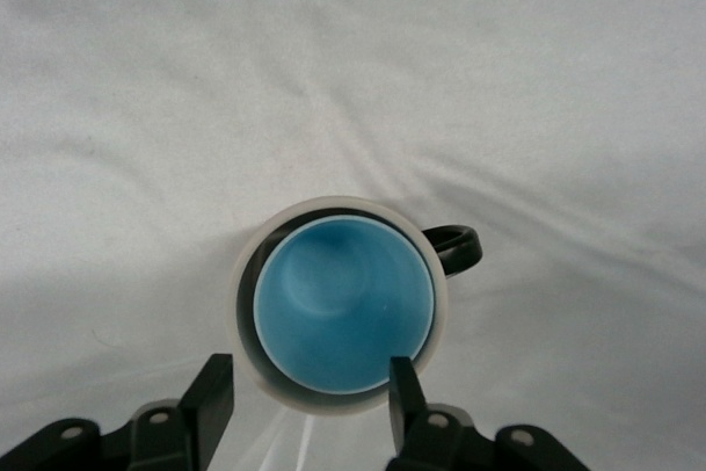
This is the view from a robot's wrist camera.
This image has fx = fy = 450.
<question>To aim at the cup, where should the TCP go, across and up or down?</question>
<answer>1.2 centimeters to the right; 1.2 centimeters up</answer>
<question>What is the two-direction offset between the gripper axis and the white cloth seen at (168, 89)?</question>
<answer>8.8 centimeters to the left; 12.9 centimeters up</answer>
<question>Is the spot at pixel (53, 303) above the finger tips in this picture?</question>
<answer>yes</answer>
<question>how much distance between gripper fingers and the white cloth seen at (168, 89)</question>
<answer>18.9 centimeters</answer>
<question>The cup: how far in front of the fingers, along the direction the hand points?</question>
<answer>10.0 centimeters</answer>
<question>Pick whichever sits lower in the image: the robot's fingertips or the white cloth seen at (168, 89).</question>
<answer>the robot's fingertips</answer>
